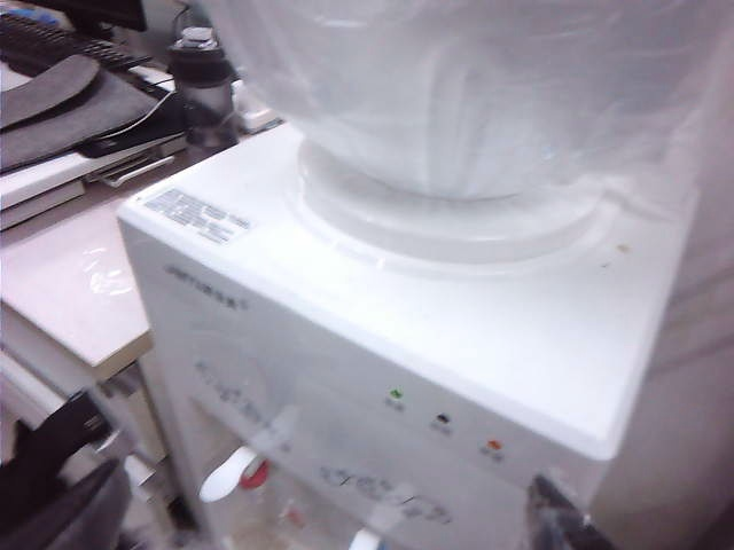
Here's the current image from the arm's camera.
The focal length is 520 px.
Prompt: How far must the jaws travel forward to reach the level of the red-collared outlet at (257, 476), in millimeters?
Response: 182 millimeters

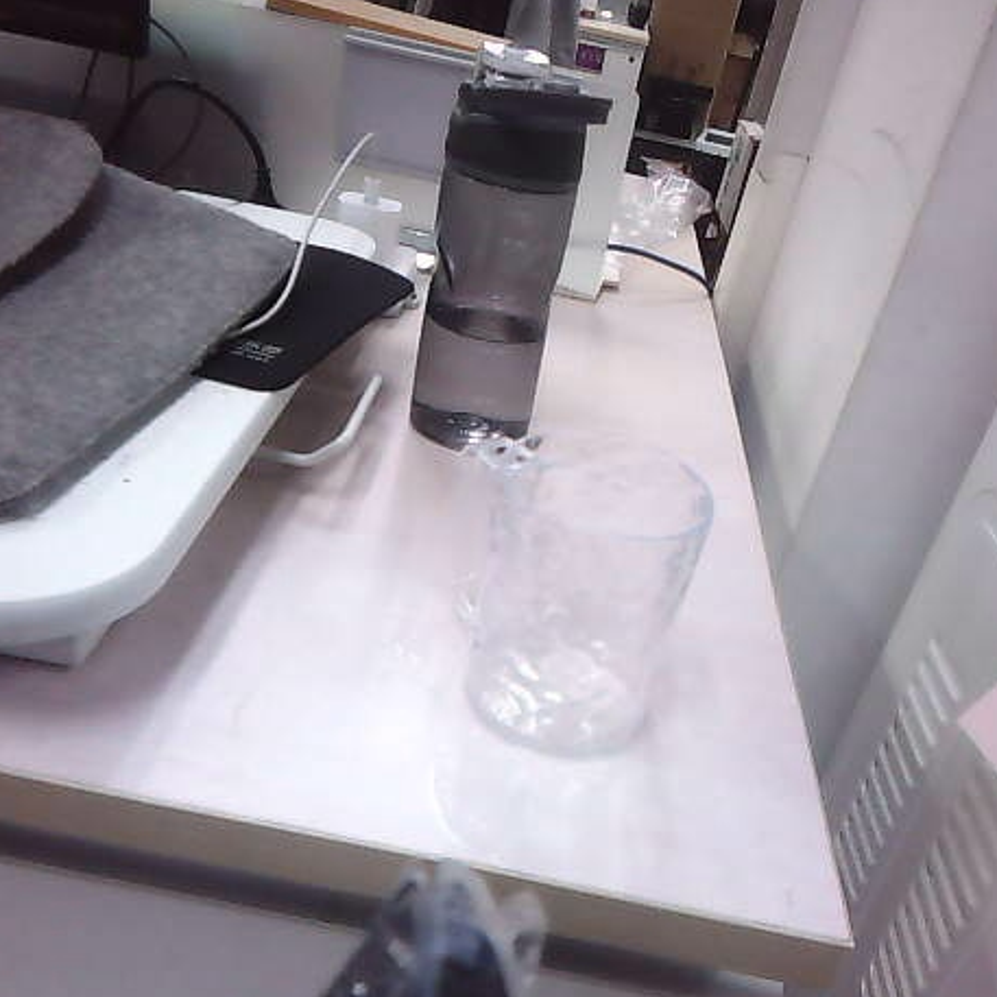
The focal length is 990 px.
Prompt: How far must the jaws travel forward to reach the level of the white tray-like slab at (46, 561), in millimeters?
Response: 208 millimeters

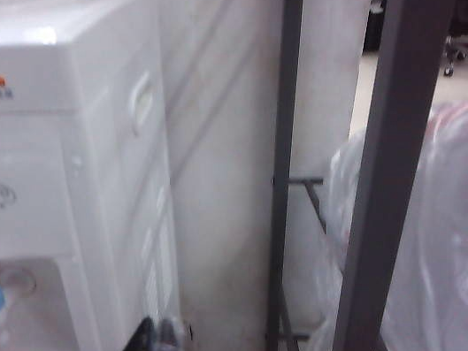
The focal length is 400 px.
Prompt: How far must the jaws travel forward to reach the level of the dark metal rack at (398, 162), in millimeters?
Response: 101 millimeters

